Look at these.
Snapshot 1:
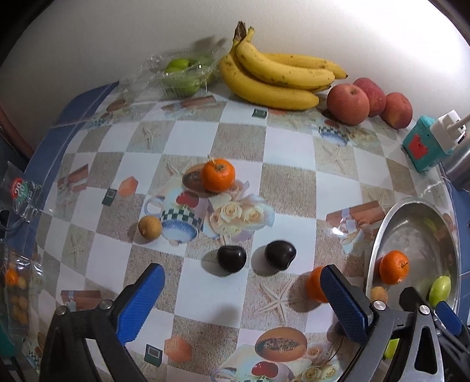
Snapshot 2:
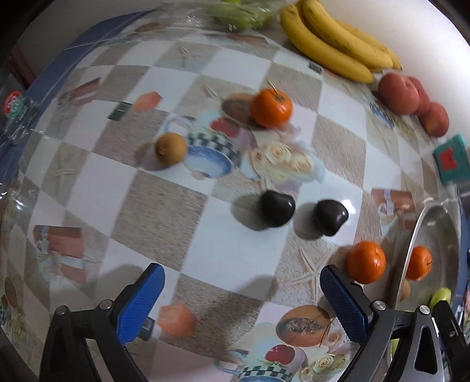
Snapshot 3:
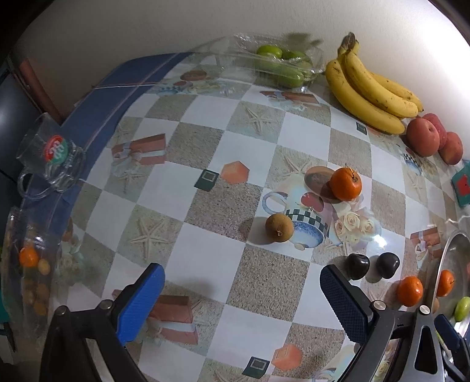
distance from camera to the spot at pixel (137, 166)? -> 8.6 inches.
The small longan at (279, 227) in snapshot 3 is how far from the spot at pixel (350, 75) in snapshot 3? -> 10.7 inches.
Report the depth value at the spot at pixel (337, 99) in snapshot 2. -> 7.2 inches.
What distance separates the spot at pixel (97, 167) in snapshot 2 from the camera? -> 5.6 inches.
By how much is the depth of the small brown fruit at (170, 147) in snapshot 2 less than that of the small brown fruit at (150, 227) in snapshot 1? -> 1.6 inches.
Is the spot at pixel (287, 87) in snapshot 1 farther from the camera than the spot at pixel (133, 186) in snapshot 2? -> Yes.
